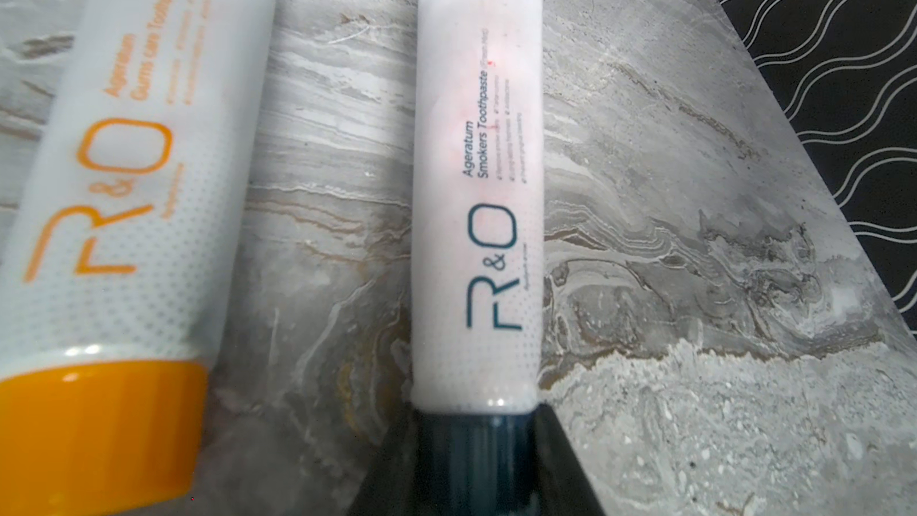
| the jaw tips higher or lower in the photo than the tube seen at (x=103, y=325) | lower |
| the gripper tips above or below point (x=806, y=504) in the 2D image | above |
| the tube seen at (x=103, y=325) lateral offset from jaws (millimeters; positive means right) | -59 |
